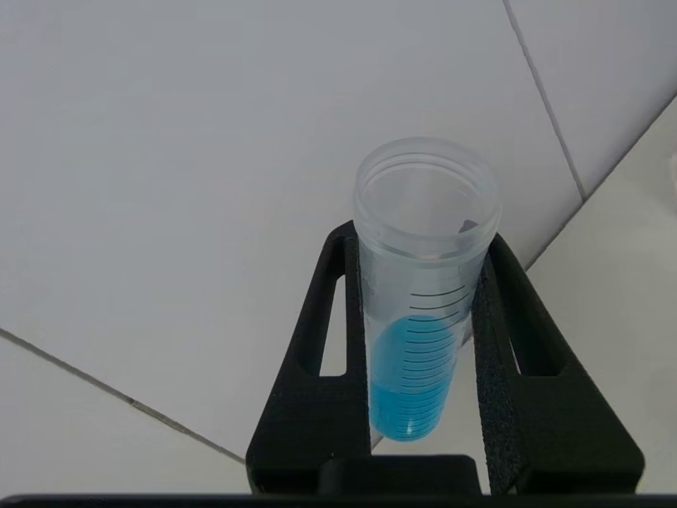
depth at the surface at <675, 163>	12.9 inches
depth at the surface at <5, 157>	9.7 inches
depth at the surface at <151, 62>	10.4 inches
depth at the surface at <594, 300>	15.3 inches
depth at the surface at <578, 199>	18.2 inches
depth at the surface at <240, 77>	11.3 inches
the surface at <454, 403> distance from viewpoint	16.2 inches
